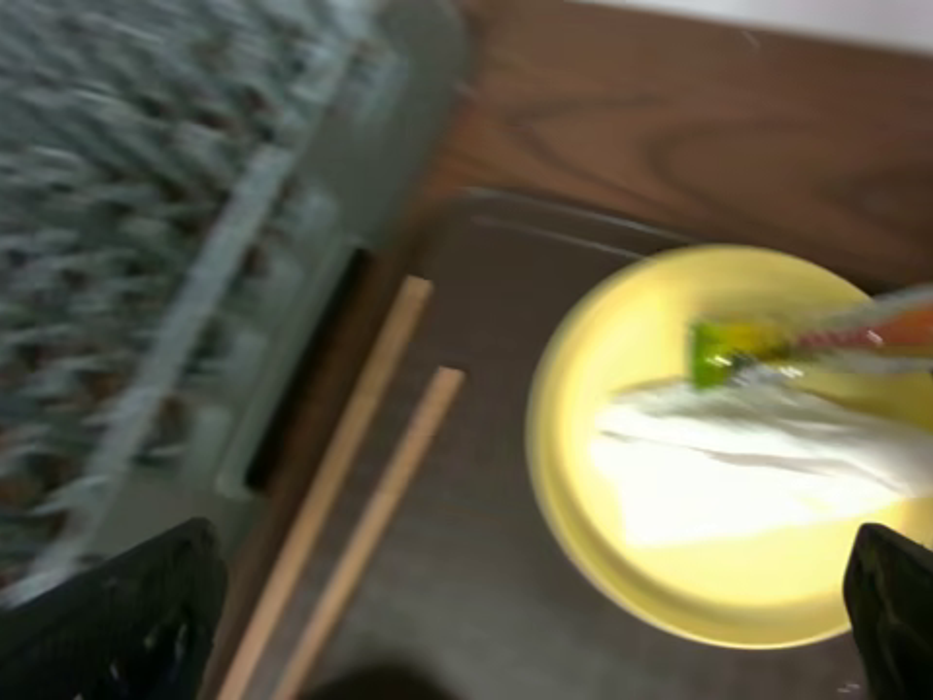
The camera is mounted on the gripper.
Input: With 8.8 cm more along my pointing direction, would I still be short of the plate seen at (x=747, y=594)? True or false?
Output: true
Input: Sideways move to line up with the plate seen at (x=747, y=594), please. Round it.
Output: 0.10 m right to line up with the plate seen at (x=747, y=594).
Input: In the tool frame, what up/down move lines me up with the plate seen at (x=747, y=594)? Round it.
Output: The gripper's vertical error to the plate seen at (x=747, y=594), expressed in its own frame, is 0.15 m down.
